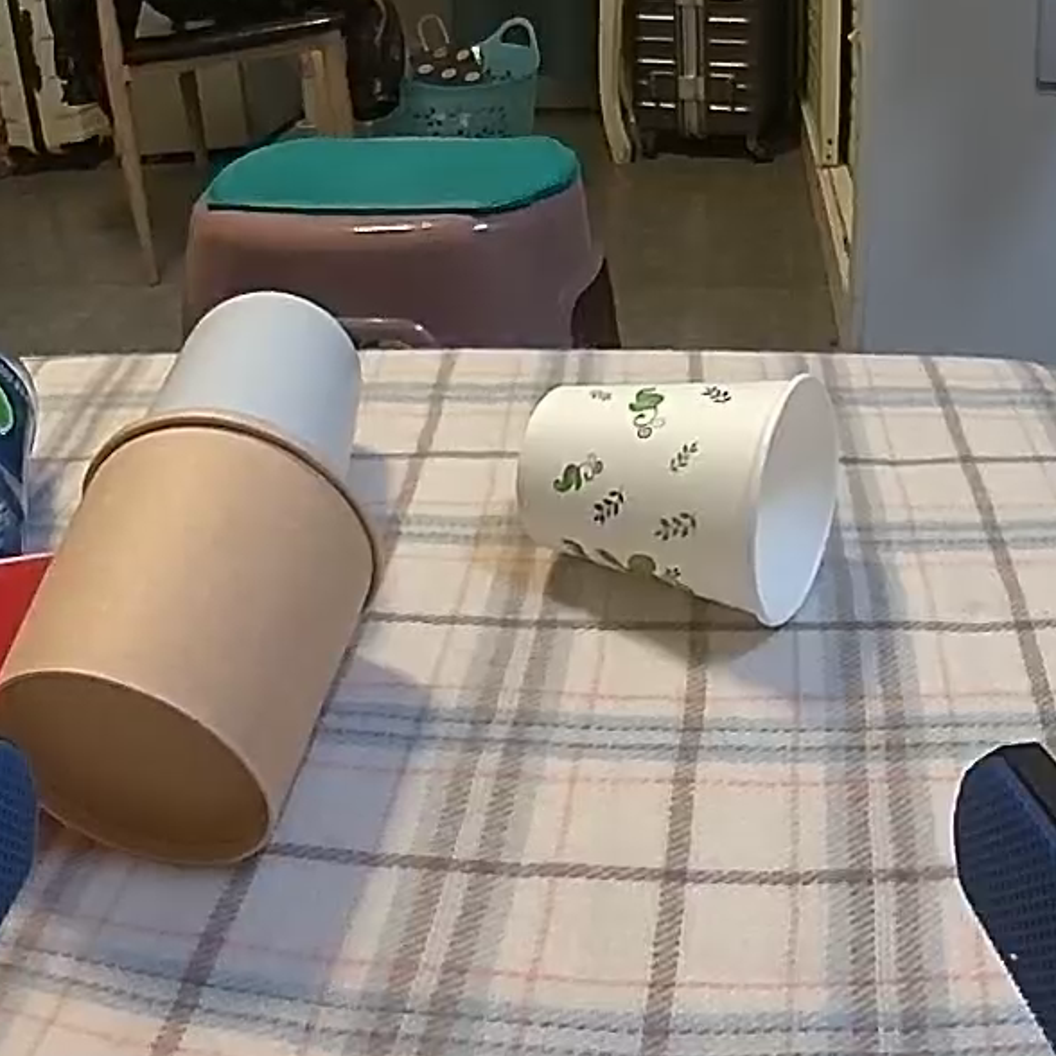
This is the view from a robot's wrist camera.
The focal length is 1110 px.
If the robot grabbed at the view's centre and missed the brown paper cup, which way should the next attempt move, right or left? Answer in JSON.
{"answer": "left"}
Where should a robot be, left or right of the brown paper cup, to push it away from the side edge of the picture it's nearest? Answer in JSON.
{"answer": "left"}
